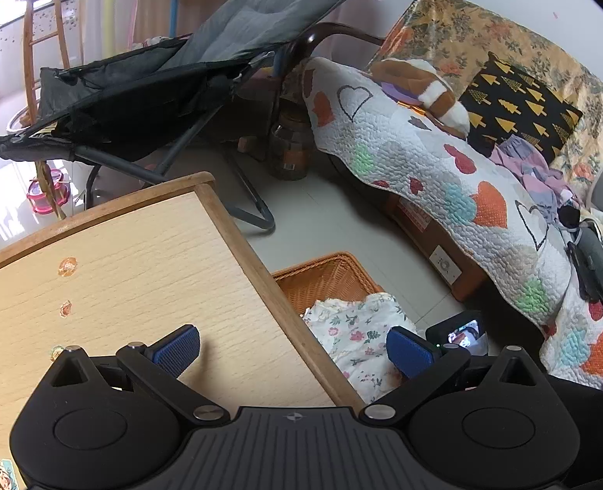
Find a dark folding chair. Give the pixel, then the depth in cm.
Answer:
(144, 87), 40.2 cm

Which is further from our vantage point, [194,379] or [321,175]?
[321,175]

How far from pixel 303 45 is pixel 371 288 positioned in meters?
0.896

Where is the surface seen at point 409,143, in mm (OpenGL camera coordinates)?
(264, 250, -647)

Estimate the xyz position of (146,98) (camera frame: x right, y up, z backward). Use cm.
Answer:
(-27.5, 26.7, -42.0)

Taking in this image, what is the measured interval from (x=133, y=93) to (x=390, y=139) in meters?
0.588

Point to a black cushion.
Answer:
[520,107]

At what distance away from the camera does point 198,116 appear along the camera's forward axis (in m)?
0.522

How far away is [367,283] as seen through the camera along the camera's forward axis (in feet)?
1.968

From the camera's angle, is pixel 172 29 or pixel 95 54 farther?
pixel 172 29

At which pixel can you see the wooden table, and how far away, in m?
(125, 262), 0.195 m

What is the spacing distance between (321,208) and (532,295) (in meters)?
0.732

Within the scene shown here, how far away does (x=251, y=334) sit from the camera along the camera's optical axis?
18.1 cm

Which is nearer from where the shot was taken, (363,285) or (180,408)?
(180,408)

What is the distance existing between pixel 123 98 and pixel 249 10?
51.7cm

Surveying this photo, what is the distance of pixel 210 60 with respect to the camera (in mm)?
691

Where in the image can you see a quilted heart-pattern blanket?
(435, 165)

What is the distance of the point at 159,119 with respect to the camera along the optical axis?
0.478 meters

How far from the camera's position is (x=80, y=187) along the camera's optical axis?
0.875 m

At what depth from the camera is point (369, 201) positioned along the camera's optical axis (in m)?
1.097

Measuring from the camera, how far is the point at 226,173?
105.5 cm
